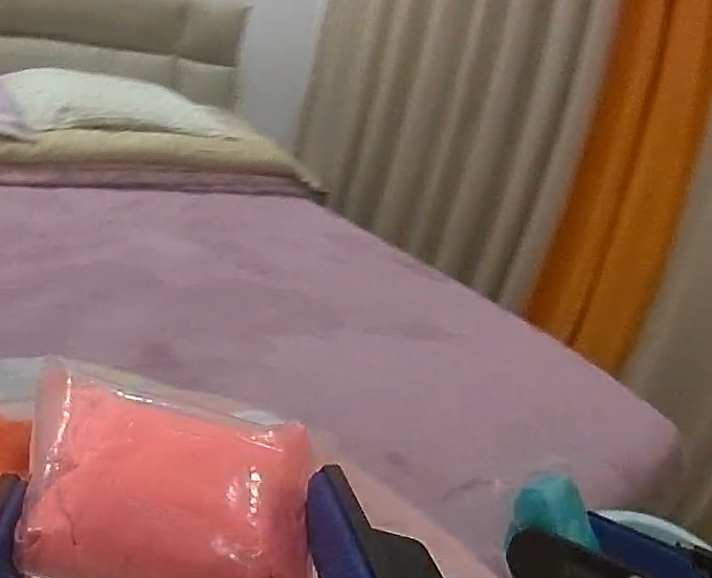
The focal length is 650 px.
<question>What's the distance from my viewpoint to the point at (155,312)?</question>
<answer>about 3.2 ft</answer>
<question>Camera distance of the point at (605,221)?</question>
<answer>about 6.2 ft</answer>
<question>please estimate depth for the point at (558,132)</question>
<answer>about 6.5 ft</answer>
<question>depth of the point at (22,73)</question>
<answer>about 5.2 ft</answer>
<question>Where along the depth axis is the point at (115,541), counting from the camera?</question>
<answer>about 0.3 ft</answer>
<question>Would you say the point at (375,218) sits under 18 ft away from the camera? Return a boolean.</question>
<answer>true</answer>
<question>How far back from the lens is the point at (674,347)?</question>
<answer>about 5.7 ft</answer>
<question>Measure the point at (155,312) to the point at (22,73), straight line.</question>
<answer>about 3.6 ft</answer>
